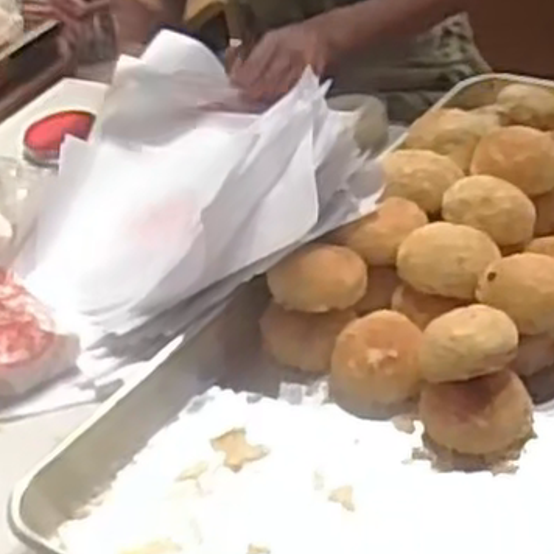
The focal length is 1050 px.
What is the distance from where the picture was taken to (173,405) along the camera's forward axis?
2.363 ft

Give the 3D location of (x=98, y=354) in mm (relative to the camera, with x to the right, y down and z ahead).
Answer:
(-131, 57, 788)

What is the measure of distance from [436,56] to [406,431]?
70.1 centimetres

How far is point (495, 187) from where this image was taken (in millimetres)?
754

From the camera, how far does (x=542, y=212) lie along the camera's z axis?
793mm

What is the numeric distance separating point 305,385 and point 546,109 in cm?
33.0

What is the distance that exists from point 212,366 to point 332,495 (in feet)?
0.469

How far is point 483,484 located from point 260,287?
0.220 metres

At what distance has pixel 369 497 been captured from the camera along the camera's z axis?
0.637m

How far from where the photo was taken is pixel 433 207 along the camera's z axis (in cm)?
78.9

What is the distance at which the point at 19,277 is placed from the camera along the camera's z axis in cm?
86.4

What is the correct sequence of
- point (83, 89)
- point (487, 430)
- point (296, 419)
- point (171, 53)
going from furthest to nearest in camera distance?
point (83, 89) > point (171, 53) > point (296, 419) > point (487, 430)

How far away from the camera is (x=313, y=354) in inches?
28.89

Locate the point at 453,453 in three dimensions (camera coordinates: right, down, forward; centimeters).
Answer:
(11.0, 11.0, 64.8)

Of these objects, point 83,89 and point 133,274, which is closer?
point 133,274

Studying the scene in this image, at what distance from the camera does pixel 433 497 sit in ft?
2.064

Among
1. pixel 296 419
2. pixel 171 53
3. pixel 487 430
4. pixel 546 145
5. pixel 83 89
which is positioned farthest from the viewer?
pixel 83 89

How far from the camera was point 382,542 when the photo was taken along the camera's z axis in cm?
61.1

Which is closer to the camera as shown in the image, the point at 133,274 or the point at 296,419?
the point at 296,419

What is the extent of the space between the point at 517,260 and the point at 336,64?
618mm

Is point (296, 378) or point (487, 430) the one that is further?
point (296, 378)

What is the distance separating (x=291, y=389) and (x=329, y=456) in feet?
0.235

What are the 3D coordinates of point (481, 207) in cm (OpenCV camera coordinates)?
(14.6, -4.9, 74.2)
